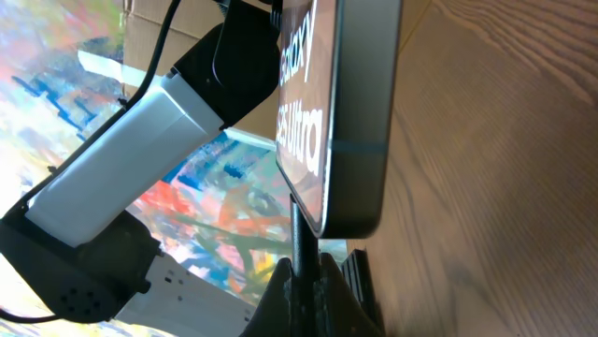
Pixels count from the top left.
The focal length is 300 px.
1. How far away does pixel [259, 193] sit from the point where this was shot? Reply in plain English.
The estimated depth of pixel [259, 193] from the camera is 39.5 inches.
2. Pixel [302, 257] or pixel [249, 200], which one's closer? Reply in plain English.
Pixel [249, 200] and pixel [302, 257] differ in depth, and the closer of them is pixel [302, 257].
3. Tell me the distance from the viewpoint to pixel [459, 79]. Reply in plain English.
In this image, the depth of pixel [459, 79] is roughly 18.1 inches.
